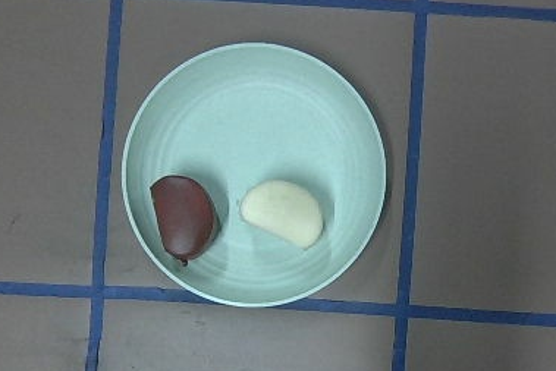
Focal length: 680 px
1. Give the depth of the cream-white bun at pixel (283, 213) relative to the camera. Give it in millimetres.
The cream-white bun at pixel (283, 213) is at a depth of 499 millimetres.
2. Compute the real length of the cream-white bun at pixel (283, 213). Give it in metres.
The estimated length of the cream-white bun at pixel (283, 213) is 0.062 metres.
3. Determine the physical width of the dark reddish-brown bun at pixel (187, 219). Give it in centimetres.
A grasp on the dark reddish-brown bun at pixel (187, 219) requires a jaw opening of about 4.3 centimetres.
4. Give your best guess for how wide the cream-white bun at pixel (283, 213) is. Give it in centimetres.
Width-wise, the cream-white bun at pixel (283, 213) comes in at 4.1 centimetres.
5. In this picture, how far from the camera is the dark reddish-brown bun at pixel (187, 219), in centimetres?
The dark reddish-brown bun at pixel (187, 219) sits 50.3 centimetres from the camera.
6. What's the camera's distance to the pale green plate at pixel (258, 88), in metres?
The distance between the lens and the pale green plate at pixel (258, 88) is 0.538 metres.
